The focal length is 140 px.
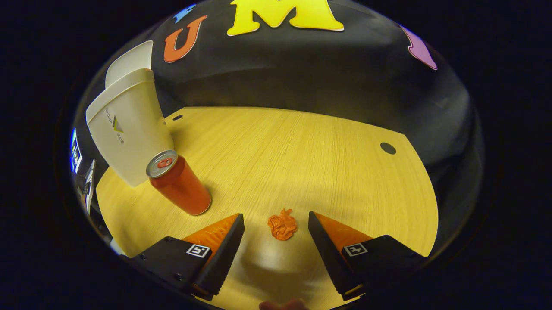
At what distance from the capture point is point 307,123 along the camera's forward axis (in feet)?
1.27

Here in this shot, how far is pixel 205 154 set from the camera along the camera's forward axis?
294 mm

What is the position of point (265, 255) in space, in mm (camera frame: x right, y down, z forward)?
(-16, 146, 141)

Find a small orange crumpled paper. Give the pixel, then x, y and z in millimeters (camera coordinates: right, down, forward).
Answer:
[282, 226], at (9, 107, 172)

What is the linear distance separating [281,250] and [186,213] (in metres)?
0.17

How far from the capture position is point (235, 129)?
372mm

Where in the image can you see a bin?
[131,126]

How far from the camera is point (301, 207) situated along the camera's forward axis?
19.8cm

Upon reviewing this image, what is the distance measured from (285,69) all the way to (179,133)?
412 millimetres

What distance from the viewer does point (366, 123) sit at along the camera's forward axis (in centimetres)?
39.8

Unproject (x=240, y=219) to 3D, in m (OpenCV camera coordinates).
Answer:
(-0.040, 0.075, 0.134)

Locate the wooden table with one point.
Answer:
(302,150)

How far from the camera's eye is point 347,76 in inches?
10.82

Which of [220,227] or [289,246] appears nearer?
[220,227]

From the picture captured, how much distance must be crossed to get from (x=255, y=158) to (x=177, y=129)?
0.37 meters

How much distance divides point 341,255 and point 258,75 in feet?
1.58

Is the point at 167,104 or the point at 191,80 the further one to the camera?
the point at 167,104

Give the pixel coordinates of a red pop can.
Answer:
(179,183)

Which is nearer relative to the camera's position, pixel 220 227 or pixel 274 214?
pixel 220 227

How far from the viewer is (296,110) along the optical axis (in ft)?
1.48

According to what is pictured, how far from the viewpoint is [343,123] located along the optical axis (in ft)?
1.28
